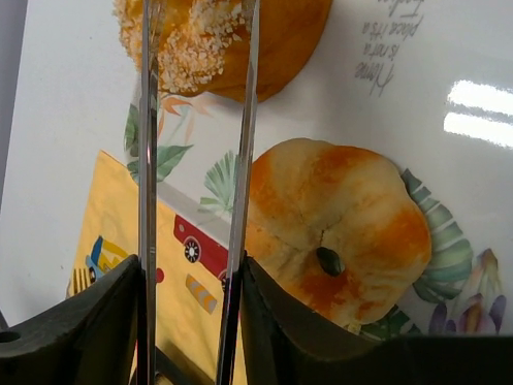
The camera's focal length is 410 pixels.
- Distance the end effector must still advance to draw even with the sugared muffin-shaped bread at <290, 17>? Tell me briefly.
- Looks like 14.9 cm.
- With a tolerance of 3 cm, is the gripper pointed at the sugared muffin-shaped bread at <290, 17>?
- No
- Left or right of the gripper: the round bun at <339, 229>? Tell me briefly.
- Right, I think.
